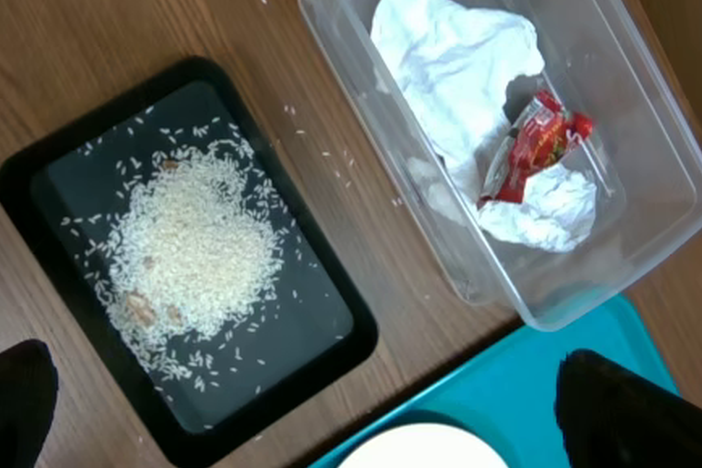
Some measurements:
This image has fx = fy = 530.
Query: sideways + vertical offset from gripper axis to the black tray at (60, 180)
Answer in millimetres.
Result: Left: 195 millimetres, down: 104 millimetres.
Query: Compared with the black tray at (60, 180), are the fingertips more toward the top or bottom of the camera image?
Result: Bottom.
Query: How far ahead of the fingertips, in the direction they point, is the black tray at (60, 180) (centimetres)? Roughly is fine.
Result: 30 centimetres.
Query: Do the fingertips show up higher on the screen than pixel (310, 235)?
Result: No.
